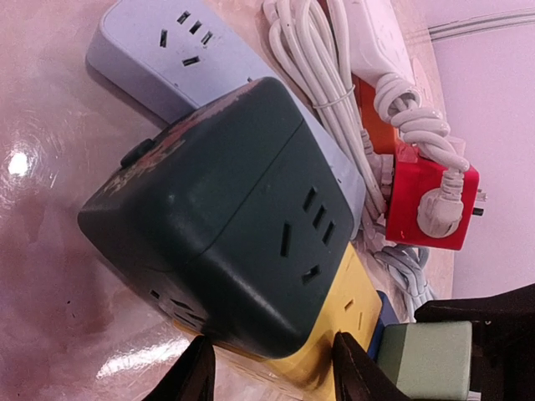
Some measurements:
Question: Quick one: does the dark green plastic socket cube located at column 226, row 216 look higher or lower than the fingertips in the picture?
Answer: higher

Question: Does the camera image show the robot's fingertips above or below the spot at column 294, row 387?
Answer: above

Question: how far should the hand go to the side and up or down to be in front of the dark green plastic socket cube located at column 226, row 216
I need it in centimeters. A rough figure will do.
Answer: 1 cm to the left, 6 cm up

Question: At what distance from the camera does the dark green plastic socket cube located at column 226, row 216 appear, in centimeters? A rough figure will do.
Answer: 5 cm

